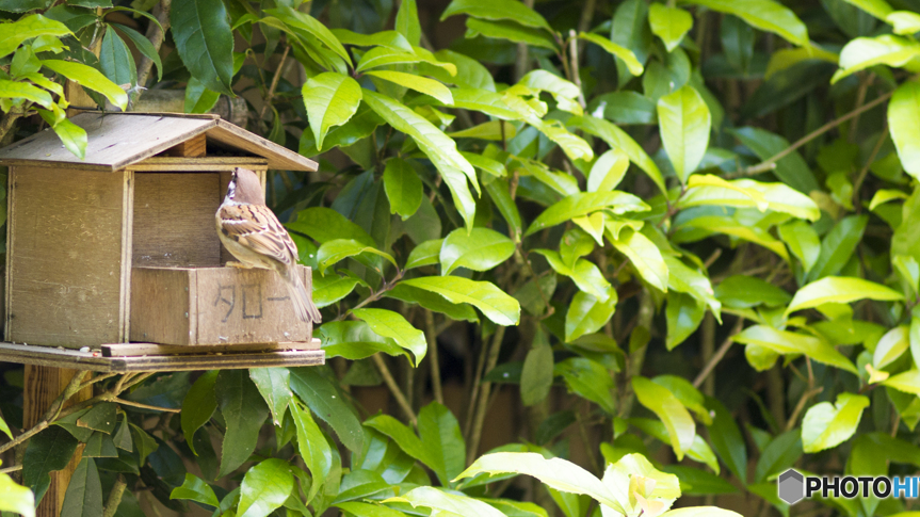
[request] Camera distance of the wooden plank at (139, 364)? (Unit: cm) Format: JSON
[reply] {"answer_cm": 115.3}
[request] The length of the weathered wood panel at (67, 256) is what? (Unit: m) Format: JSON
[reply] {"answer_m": 0.149}
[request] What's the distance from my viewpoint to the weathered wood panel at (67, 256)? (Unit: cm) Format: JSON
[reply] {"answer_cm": 121.3}
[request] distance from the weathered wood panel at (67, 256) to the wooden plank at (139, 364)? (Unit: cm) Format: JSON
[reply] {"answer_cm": 12.5}
